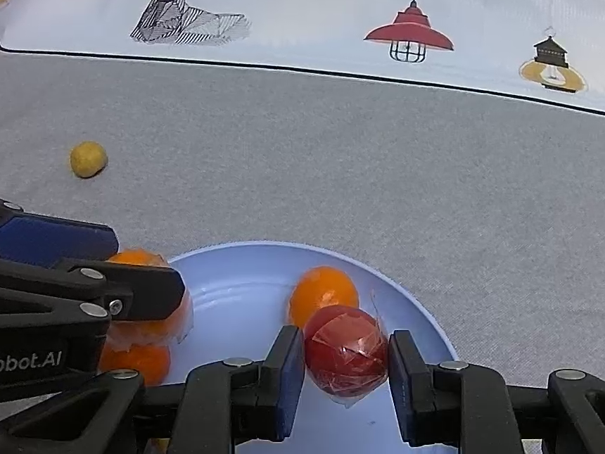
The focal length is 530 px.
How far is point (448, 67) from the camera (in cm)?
45.2
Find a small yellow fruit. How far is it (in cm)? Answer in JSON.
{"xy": [88, 157], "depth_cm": 34.3}
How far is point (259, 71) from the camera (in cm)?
44.3
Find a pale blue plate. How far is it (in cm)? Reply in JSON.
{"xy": [240, 284], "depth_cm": 28.3}
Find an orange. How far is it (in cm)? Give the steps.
Location: (322, 287)
Opposite edges: (288, 305), (352, 281)
Size in the image = sqrt((352 - 288)^2 + (305 - 281)^2) = 68 px
Actual size: about 3.4 cm
Depth = focal length * actual size / size in the image = 530 * 3.4 / 68 = 26.5 cm
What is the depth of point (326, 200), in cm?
34.2
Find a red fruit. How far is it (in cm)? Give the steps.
Location: (345, 341)
Opposite edges: (345, 305), (345, 398)
Size in the image = 398 - 305 = 93 px
Actual size: about 2.7 cm
Depth = focal length * actual size / size in the image = 530 * 2.7 / 93 = 15.4 cm
